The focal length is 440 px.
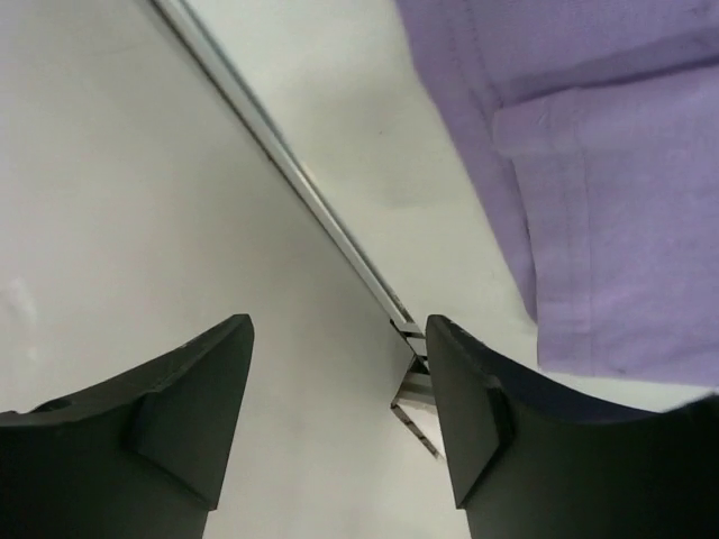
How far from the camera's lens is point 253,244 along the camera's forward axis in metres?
0.28

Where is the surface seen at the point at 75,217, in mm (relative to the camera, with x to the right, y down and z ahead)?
(-133, -28, 209)

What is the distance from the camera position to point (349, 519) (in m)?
0.35

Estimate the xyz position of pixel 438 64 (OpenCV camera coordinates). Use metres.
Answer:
(0.026, -0.062, 0.128)

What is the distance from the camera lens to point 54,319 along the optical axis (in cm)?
20.4

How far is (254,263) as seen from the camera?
28.0 centimetres

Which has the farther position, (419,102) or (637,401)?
(637,401)

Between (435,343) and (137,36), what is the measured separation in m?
0.22

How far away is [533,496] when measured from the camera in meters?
0.07

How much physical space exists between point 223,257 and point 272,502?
0.557 feet

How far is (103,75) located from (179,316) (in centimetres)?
12.9

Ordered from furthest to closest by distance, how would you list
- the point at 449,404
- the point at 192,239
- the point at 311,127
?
the point at 192,239 > the point at 311,127 > the point at 449,404

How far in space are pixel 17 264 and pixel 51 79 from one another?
87 mm

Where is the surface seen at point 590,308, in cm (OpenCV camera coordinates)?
(9.1, 1.2, 16.6)

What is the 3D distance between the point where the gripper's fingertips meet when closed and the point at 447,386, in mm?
46

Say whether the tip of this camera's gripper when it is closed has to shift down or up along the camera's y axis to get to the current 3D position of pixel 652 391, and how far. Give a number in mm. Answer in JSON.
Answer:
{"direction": "down", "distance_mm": 37}

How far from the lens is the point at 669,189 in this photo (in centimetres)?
12.0

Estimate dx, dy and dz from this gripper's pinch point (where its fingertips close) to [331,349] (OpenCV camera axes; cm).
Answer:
(-1.0, 3.9, 17.7)

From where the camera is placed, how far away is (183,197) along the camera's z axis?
24.6 cm

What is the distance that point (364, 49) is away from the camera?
0.14 m

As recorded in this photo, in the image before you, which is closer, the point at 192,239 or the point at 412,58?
the point at 412,58

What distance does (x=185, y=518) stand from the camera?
9.4 cm

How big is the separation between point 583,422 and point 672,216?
10.7 cm

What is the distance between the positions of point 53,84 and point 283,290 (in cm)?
16.5

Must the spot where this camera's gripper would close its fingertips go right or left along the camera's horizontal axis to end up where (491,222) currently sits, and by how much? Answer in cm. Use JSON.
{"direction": "right", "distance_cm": 5.7}

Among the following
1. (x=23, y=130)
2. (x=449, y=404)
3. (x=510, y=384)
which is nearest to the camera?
(x=510, y=384)
